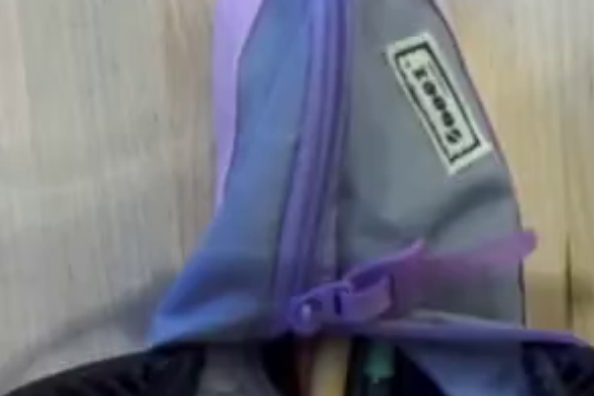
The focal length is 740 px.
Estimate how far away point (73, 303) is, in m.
0.255
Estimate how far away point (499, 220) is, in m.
0.217
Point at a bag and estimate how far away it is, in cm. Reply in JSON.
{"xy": [367, 242], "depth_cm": 19.6}
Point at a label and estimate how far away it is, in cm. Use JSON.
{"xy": [420, 68], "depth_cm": 20.5}
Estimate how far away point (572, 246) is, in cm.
26.8
